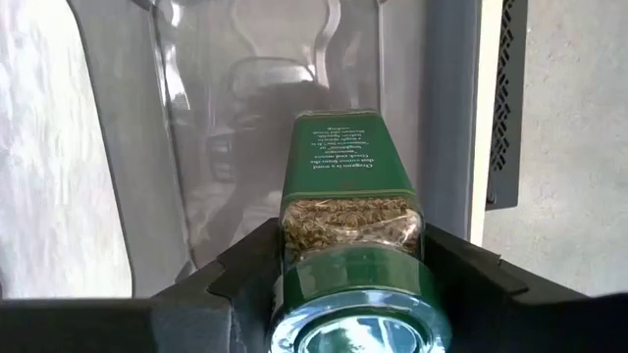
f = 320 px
[request] farther from camera: the green-capped jar at column 350, row 244 than pixel column 73, row 239? Return a boolean.
[reply] False
[request] Give the depth of pixel column 27, row 77 relative to the camera. (Unit: inches) Roughly is fine. Just the number.
[reply] 6
[request] Which one's nearer, pixel column 89, row 104 or pixel column 607, row 153?
[reply] pixel column 89, row 104
[request] I'm wondering how far the green-capped jar at column 350, row 244 is from pixel column 73, row 239. (Unit: inches) Roughly is fine. Just the number.
[reply] 7
[request] Check whether the distance from the camera to pixel column 421, row 305 is below 1 inch. Return a boolean.
[reply] False
[request] Camera-to-pixel column 368, row 160 range in inches? Roughly is fine. Just the number.
[reply] 4
[request] Please report the distance between the lens and pixel column 126, row 267. (Unit: inches) Roughly is fine. Just the number.
[reply] 7
